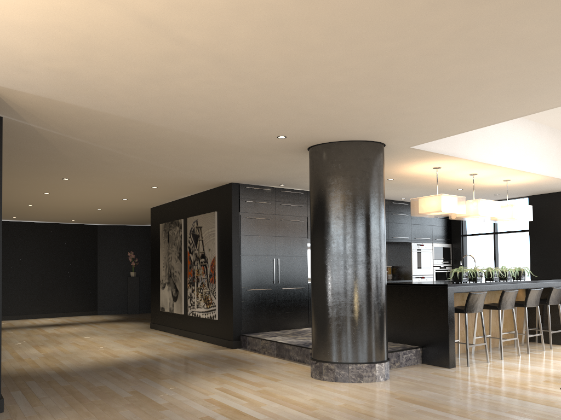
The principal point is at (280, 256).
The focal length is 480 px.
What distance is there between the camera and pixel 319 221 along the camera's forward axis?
18.4 feet

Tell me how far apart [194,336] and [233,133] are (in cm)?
494

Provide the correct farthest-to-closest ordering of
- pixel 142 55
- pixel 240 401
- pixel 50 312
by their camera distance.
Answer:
pixel 50 312, pixel 240 401, pixel 142 55

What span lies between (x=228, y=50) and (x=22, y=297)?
41.2 ft

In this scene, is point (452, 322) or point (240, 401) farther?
point (452, 322)

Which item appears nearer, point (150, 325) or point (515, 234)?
point (515, 234)

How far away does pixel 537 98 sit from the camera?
4188mm

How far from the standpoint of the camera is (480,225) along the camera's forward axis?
35.5 feet

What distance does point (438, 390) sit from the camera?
5.04 metres

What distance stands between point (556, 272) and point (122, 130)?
842 centimetres

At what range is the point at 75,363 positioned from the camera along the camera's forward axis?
6.75m

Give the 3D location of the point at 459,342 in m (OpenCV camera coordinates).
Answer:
(2.67, 1.28, 7.21)

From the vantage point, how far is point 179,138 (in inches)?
209

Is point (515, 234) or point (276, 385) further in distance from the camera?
point (515, 234)

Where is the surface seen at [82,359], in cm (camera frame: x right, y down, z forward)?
(-289, 152, 708)

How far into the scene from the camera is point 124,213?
11.9 metres

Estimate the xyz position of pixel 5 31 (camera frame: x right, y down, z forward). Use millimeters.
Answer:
(-1668, -1364, 2935)

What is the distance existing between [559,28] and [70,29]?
298cm

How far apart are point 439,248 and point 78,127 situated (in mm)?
8440

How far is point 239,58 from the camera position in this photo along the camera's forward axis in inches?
131

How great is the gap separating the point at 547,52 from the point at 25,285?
1373cm

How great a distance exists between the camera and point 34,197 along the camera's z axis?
9327mm

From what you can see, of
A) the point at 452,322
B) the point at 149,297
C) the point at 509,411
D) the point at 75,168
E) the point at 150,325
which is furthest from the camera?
the point at 149,297
